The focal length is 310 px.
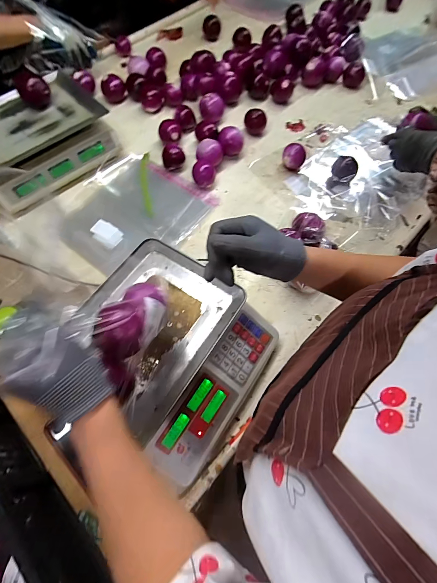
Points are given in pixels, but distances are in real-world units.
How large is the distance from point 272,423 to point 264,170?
74.6 centimetres

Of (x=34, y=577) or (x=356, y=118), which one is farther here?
(x=356, y=118)

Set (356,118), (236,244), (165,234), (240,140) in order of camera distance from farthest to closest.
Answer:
(356,118)
(240,140)
(165,234)
(236,244)

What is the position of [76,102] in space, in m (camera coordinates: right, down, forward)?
(-0.380, -0.508, 0.820)

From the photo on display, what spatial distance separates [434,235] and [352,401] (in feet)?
2.231

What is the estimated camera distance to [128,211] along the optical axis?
783 millimetres

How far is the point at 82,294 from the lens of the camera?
0.668m

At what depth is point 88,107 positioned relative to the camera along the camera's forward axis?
2.639 ft

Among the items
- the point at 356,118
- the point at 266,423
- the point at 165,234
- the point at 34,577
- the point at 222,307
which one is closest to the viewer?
the point at 266,423

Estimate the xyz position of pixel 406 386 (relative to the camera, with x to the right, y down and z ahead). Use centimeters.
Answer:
(12.5, 6.3, 20.3)

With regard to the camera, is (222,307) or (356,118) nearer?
(222,307)

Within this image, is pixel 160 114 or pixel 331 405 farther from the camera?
pixel 160 114

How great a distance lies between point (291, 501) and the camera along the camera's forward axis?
20.0 cm

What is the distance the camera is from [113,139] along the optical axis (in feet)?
2.706

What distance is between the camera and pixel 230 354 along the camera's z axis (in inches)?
21.71

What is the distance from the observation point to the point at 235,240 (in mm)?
323

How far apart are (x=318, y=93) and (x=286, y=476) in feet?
3.552

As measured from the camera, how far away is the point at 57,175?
0.774 m

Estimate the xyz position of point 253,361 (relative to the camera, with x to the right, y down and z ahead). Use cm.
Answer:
(6.5, 13.0, 56.8)

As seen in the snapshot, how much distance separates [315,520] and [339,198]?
0.752 m

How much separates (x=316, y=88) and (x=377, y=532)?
112.4 centimetres

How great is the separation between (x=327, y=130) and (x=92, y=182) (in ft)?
2.222

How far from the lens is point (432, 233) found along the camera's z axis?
719mm
